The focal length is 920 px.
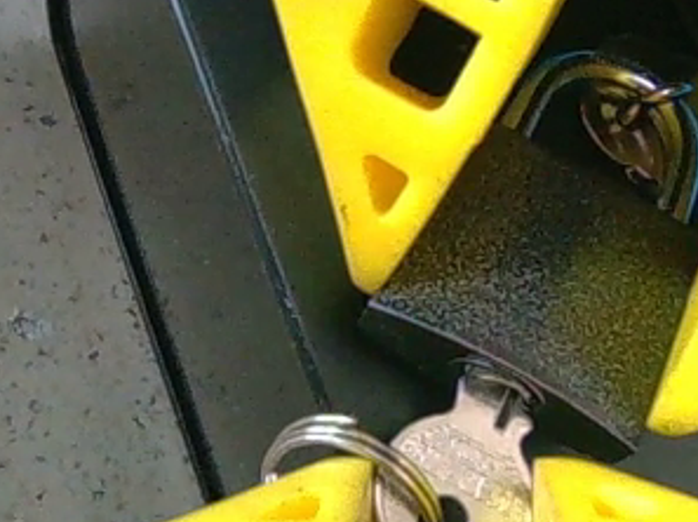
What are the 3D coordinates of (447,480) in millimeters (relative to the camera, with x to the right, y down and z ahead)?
(10, 22, 95)

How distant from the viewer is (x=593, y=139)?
0.355 feet

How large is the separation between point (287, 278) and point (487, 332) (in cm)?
2.5

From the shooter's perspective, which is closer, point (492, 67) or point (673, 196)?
point (492, 67)

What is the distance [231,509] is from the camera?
0.271 ft

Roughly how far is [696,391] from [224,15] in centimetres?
7.0

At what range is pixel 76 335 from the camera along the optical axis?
0.857ft

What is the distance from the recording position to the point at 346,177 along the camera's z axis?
9.2 centimetres

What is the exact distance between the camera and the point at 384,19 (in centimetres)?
8.5

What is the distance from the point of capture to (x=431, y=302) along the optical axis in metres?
0.096

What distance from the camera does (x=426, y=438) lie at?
0.315ft

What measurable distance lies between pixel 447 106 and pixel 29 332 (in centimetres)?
19.4

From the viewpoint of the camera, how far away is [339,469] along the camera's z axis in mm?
89

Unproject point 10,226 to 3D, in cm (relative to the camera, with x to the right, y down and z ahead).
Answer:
(-9.1, -1.0, 25.9)

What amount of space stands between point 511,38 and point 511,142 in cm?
1.9
